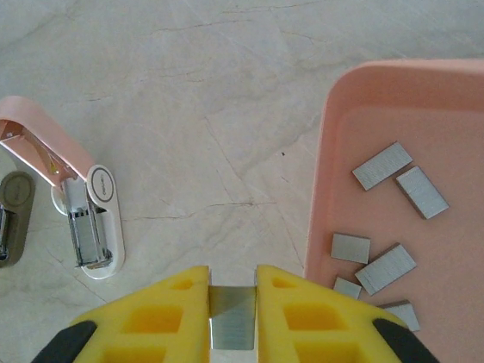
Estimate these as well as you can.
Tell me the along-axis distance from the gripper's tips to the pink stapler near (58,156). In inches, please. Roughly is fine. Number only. 4
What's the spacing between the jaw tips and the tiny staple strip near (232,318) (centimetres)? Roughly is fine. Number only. 1
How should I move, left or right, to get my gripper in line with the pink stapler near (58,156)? left
